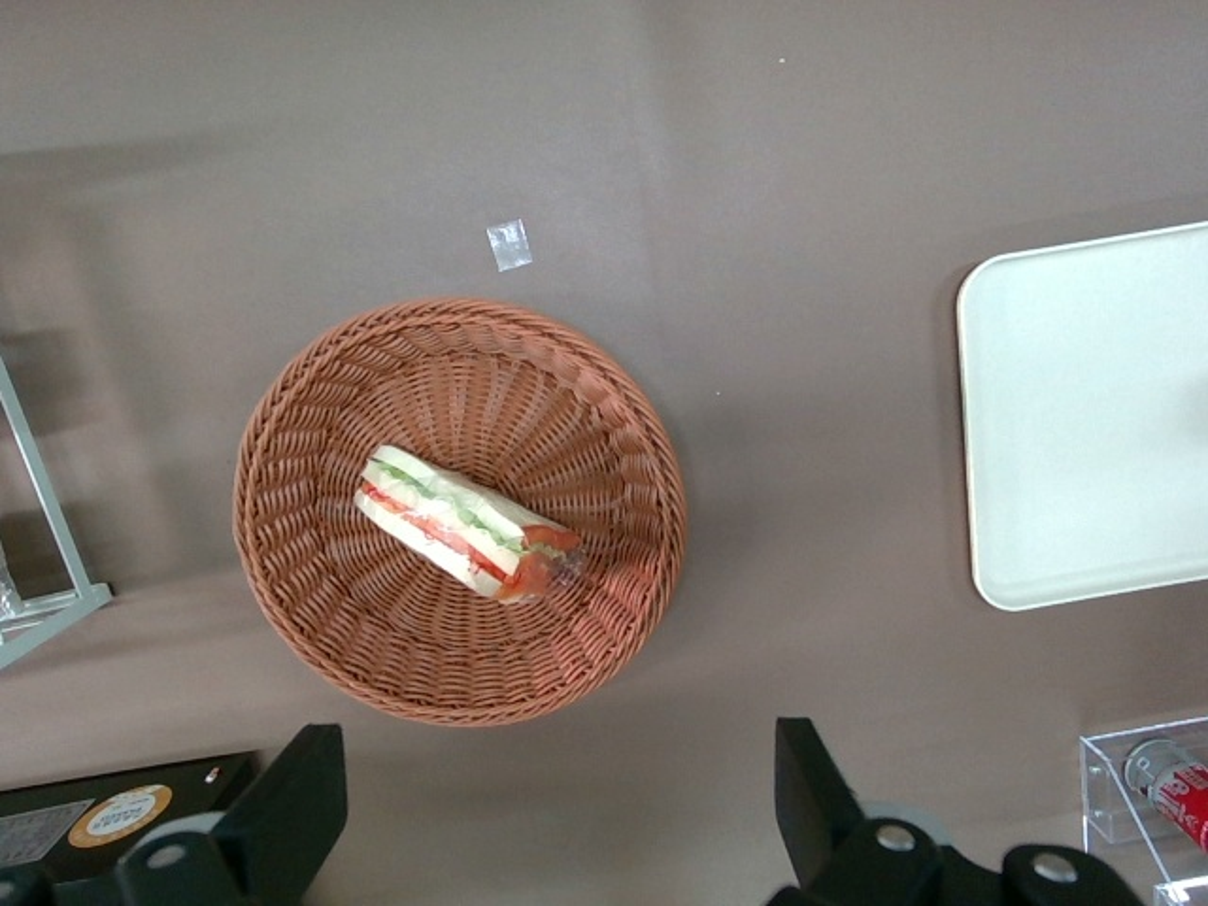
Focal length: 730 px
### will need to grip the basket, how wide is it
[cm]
29.4 centimetres.

